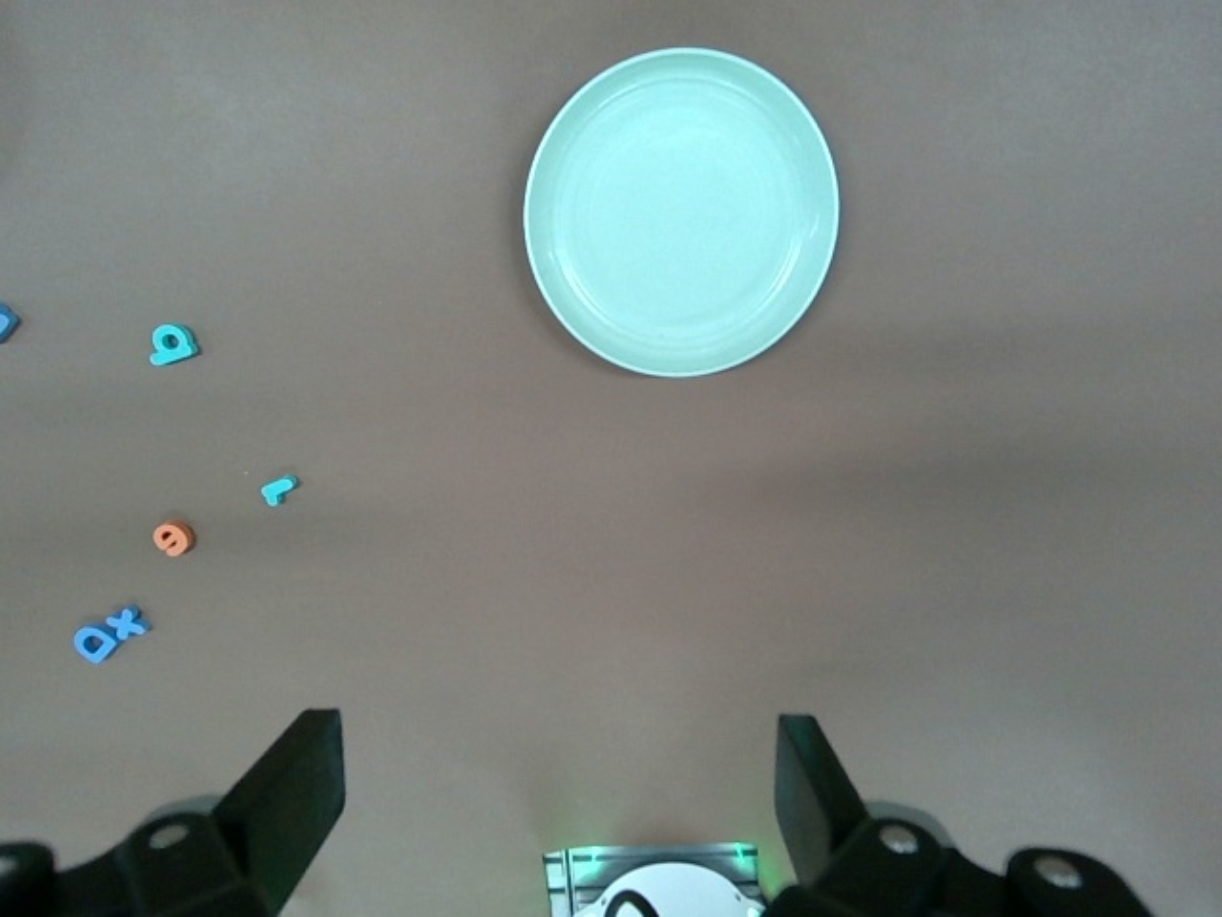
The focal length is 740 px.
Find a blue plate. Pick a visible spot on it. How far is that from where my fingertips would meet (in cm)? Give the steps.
Where the fingertips would meet: at (567, 730), depth ≈ 16.4 cm
Blue plate: at (680, 218), depth ≈ 48.4 cm
Ahead = object depth - fingertip depth = 48.4 - 16.4 = 32.0 cm
Right of the fingertips ≈ 5.3 cm
Down from the fingertips ≈ -21.9 cm
Total distance = sqrt(ahead^2 + right^2 + down^2) = sqrt(32.0^2 + 5.3^2 + (-21.9)^2) = 39.1 cm
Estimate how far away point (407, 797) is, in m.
0.657
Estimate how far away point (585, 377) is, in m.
0.525
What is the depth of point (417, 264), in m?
0.499
